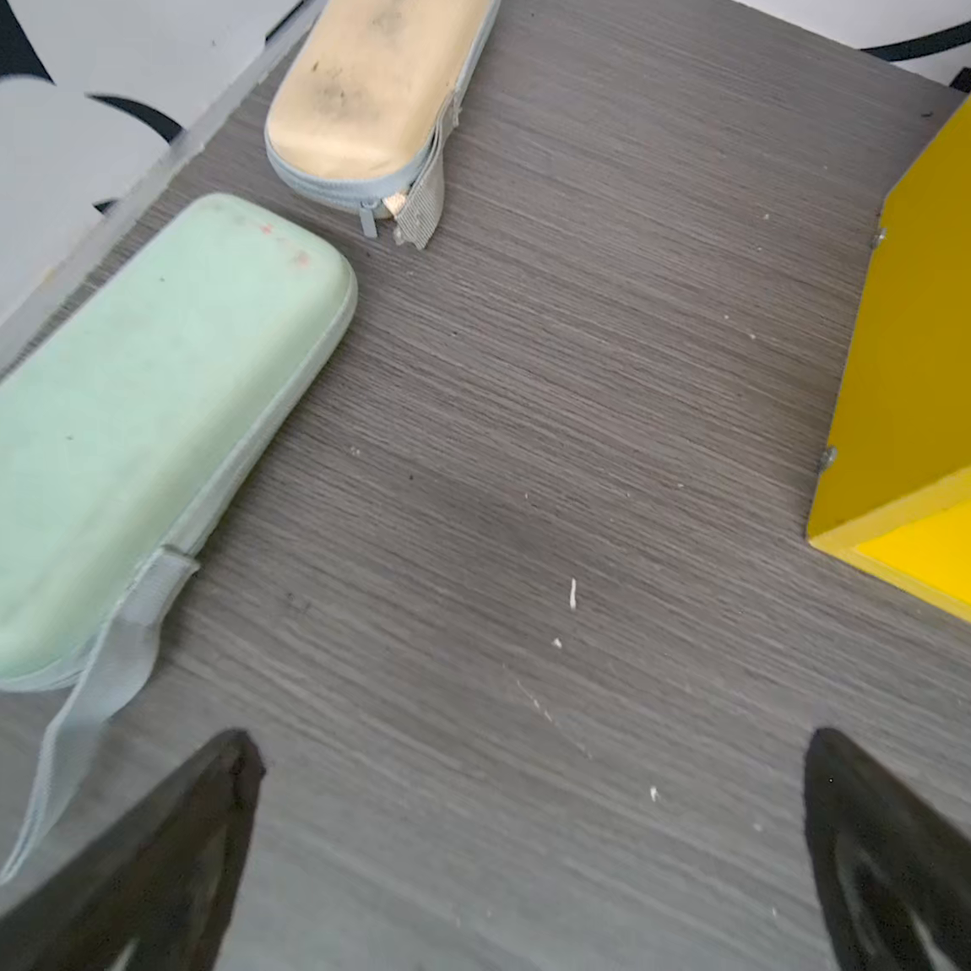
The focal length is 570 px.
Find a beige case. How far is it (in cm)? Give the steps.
Location: (370, 96)
Edges: (295, 58), (459, 103)
Apparent size = √((459 - 295)² + (103 - 58)²) = 170 px
Real size ≈ 7.4 cm
Distance = focal length × real size / apparent size = 570 × 7.4 / 170 = 24.8 cm
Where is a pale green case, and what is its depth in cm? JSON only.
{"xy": [15, 561], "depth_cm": 16.3}
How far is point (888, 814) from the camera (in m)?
0.072
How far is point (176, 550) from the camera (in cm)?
18.3
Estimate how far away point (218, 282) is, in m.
0.204
